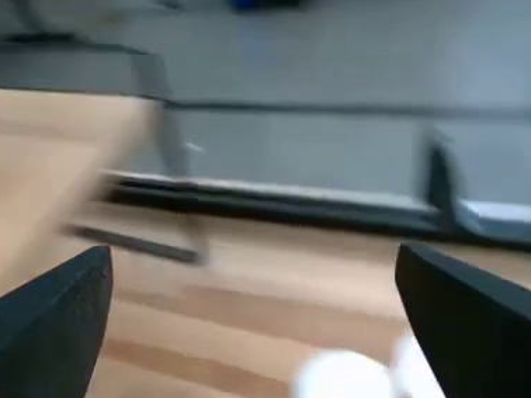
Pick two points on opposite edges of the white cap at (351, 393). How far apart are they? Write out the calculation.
True size ~ 4.7 cm
Opposite edges: (292, 393), (395, 393)
Size in pixels = 395 - 292 = 103 px
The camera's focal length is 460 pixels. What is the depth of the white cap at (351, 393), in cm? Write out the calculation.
Depth = focal length * true size / size in pixels = 460 * 4.7 / 103 = 21.0 cm
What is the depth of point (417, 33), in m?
2.251
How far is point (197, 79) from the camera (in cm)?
236.1
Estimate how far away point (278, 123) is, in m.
1.957
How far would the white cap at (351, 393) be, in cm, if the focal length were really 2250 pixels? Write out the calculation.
Depth = focal length * true size / size in pixels = 2250 * 4.7 / 103 = 102.7 cm
